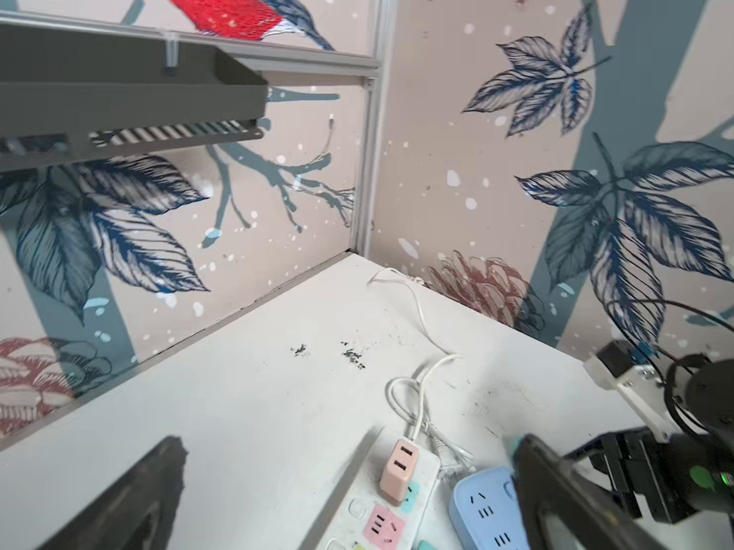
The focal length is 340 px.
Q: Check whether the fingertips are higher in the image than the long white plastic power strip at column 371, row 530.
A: yes
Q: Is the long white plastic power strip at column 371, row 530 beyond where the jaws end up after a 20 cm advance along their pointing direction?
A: no
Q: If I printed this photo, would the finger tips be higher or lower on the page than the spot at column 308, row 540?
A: higher
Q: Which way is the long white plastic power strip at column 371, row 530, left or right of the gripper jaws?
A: right
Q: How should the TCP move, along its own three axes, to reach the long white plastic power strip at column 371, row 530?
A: right: 2.6 cm, down: 28.8 cm and forward: 12.4 cm
